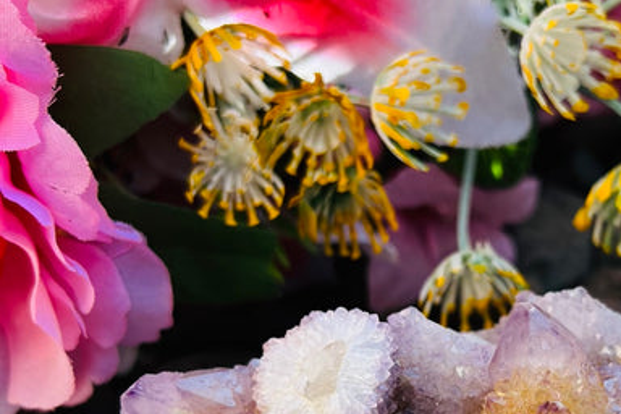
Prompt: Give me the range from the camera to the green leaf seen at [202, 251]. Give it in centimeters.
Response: ~30.9 centimeters

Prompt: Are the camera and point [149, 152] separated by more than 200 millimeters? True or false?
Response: True

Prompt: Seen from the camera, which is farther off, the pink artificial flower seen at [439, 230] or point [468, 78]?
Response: The pink artificial flower seen at [439, 230]

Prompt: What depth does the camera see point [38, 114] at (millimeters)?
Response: ~263 millimeters

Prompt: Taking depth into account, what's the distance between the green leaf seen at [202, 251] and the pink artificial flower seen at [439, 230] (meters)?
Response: ~0.048 meters

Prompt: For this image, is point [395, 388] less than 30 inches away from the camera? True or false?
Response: True

